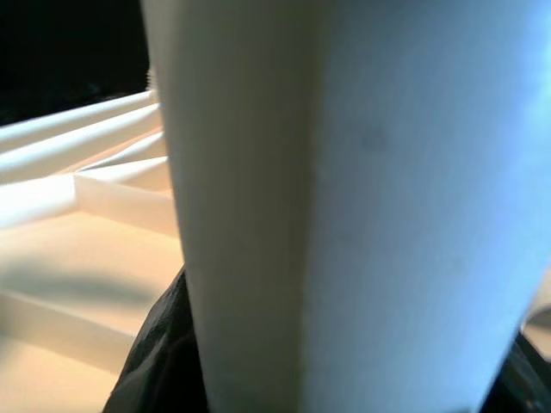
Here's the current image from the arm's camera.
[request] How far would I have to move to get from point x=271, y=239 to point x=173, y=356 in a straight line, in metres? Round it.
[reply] 0.03
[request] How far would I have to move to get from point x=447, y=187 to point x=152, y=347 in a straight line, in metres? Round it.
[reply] 0.06
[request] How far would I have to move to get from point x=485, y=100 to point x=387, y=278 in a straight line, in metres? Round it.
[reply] 0.03
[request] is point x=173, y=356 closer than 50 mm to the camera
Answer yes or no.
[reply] No
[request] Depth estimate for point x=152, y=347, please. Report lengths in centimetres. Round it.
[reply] 6
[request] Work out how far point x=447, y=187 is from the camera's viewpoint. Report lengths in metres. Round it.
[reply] 0.05
